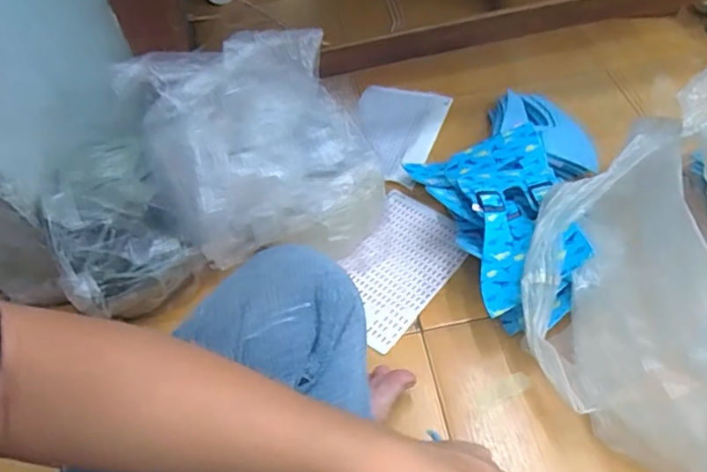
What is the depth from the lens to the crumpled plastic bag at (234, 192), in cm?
65.4
